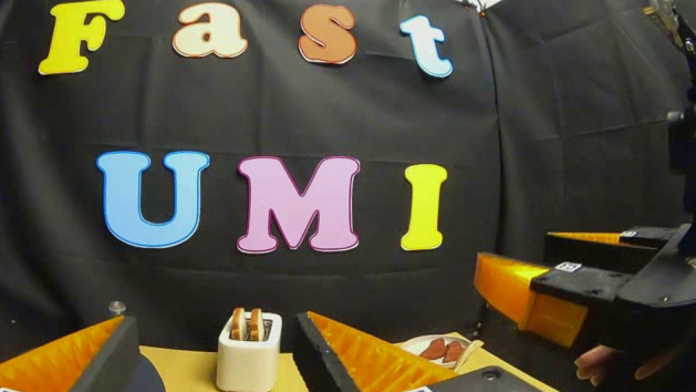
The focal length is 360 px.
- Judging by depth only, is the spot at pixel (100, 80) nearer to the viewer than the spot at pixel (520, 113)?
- Yep.
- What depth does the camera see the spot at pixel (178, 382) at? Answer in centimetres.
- Around 66.8 centimetres.
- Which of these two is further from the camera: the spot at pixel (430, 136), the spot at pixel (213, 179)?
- I think the spot at pixel (430, 136).
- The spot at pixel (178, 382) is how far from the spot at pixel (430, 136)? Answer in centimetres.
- I'd say 107.7 centimetres.
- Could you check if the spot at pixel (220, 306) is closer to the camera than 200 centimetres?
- Yep.
